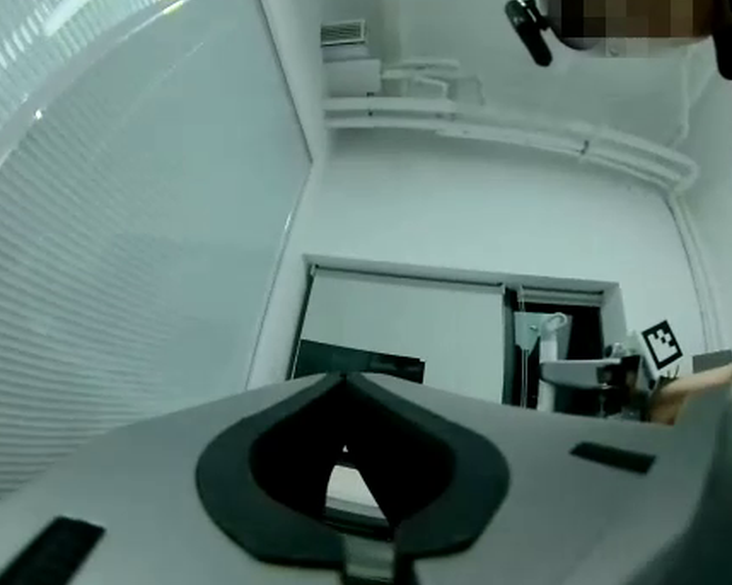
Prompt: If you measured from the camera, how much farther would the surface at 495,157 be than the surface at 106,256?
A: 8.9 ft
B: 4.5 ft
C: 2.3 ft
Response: B

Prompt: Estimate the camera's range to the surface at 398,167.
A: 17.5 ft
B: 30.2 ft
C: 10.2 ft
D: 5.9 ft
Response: D

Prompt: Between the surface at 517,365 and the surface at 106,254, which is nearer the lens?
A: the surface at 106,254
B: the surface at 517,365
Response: A

